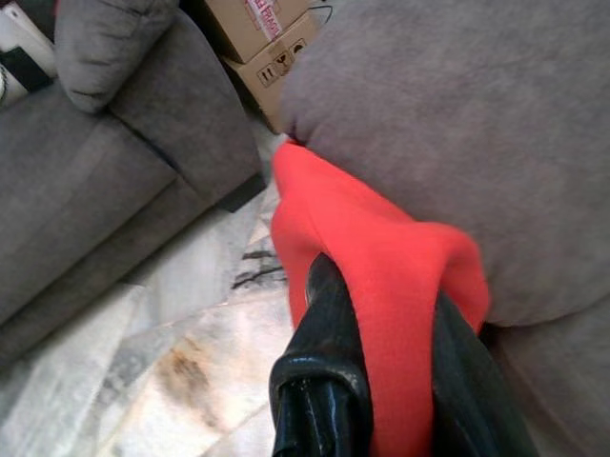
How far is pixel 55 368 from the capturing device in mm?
1044

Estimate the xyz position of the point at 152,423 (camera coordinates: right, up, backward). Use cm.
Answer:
(-33.0, -43.0, -83.6)

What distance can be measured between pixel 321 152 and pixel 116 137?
0.622 meters

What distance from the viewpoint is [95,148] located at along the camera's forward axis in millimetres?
743

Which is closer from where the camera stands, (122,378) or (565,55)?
(565,55)

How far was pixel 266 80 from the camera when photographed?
100.7 centimetres

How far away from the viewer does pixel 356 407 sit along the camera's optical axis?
5.3 cm

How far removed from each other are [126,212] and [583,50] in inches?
33.27

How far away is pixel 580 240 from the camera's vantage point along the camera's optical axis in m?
0.210

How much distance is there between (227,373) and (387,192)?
71.2 centimetres

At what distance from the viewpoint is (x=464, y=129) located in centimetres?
21.1

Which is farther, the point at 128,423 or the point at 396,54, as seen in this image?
the point at 128,423

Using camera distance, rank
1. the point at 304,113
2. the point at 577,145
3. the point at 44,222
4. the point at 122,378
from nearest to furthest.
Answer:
the point at 577,145 < the point at 304,113 < the point at 44,222 < the point at 122,378

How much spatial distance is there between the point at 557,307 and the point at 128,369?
962 mm

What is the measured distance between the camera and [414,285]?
2.51 inches

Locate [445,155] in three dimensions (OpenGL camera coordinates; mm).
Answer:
(78, 38, -213)

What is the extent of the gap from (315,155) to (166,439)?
799mm

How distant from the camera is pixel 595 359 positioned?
0.245 metres

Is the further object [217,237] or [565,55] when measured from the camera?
[217,237]

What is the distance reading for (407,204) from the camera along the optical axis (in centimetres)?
22.5

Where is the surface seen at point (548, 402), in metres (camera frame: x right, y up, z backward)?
(0.173, -0.126, -0.274)

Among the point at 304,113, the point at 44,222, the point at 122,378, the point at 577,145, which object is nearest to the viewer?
the point at 577,145

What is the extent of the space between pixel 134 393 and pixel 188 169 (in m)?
0.532
